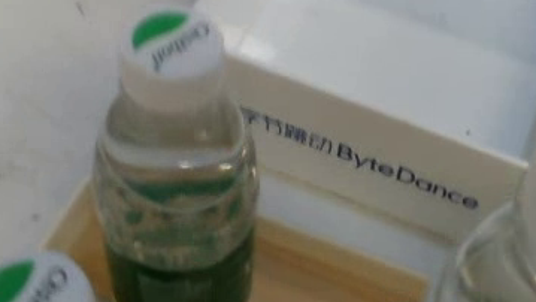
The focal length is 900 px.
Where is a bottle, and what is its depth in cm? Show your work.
Position in the image: (173, 172)
Endpoints: (96, 192), (255, 176)
Span in pixels = sqrt((255 - 96)**2 + (192 - 176)**2) = 160 px
Real span ~ 5.6 cm
Depth = focal length * real span / span in pixels = 900 * 5.6 / 160 = 31.5 cm
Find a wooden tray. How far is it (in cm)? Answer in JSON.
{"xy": [320, 293], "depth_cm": 43.5}
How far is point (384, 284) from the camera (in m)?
0.44
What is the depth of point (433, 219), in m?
0.45
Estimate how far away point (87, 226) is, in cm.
43.7
